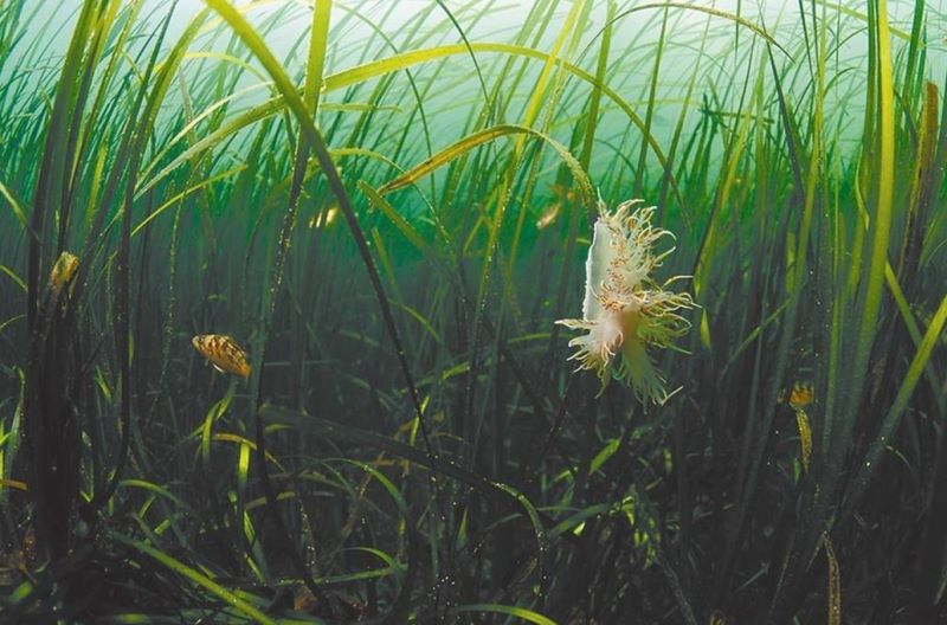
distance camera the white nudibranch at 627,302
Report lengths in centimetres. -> 55.4 cm.
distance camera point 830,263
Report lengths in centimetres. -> 62.4 cm.
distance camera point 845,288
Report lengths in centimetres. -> 62.0 cm.
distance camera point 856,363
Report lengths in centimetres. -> 59.0 cm.
